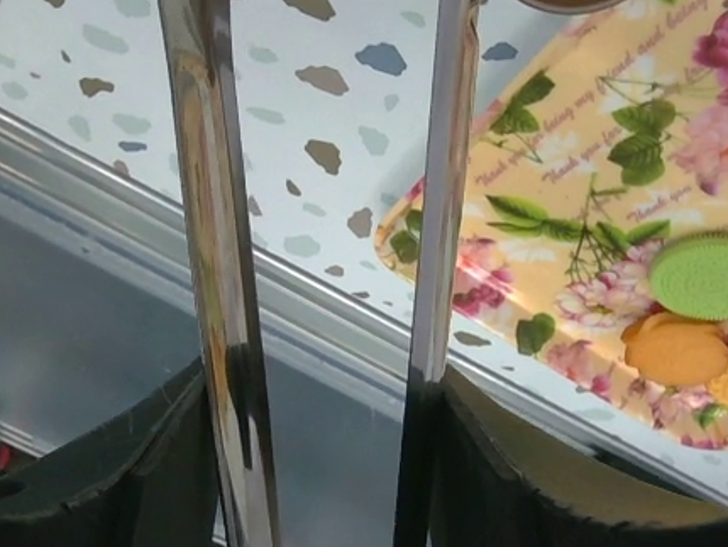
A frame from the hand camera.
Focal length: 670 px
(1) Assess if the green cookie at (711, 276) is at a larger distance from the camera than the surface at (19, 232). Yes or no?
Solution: No
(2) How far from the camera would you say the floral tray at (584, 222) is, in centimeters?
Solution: Looks like 26.9 cm.
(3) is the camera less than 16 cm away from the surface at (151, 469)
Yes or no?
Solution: Yes
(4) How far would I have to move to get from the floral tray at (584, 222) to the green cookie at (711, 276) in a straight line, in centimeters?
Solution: ~5.1 cm
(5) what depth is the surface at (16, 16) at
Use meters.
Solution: It's roughly 0.274 m from the lens.
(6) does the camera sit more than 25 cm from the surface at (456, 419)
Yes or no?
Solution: No
